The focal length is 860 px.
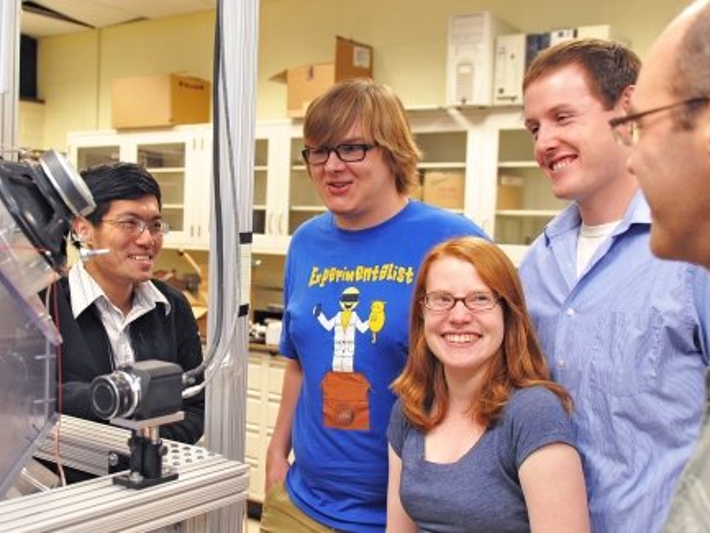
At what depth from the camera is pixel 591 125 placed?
1404mm

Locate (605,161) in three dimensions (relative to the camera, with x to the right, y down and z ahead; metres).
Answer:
(0.39, -0.16, 1.41)

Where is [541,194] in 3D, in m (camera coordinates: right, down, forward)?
(0.86, -0.34, 4.20)

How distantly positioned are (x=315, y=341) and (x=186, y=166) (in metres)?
3.26

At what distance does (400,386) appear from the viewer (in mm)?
1495

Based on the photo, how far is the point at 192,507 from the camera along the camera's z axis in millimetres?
1117

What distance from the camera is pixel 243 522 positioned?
126 cm

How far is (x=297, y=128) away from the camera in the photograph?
4.39m

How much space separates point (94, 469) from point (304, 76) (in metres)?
3.33

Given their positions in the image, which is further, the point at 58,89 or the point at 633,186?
the point at 58,89

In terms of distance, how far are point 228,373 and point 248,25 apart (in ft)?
1.67

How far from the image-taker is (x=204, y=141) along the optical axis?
4.62 meters

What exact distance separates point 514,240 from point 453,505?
288 cm

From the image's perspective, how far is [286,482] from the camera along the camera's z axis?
5.75 ft

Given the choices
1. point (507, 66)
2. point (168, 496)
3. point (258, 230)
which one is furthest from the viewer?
point (258, 230)

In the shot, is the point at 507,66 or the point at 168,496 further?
the point at 507,66

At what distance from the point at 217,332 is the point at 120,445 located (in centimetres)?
21

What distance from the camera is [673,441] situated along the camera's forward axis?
1291 mm

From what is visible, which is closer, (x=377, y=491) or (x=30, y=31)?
(x=377, y=491)

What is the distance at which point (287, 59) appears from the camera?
4.96 m

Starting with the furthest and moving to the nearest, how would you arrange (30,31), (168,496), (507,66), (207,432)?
1. (30,31)
2. (507,66)
3. (207,432)
4. (168,496)

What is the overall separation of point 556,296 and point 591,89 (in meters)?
0.34

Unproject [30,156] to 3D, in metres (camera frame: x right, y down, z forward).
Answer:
(-0.40, -0.14, 1.04)
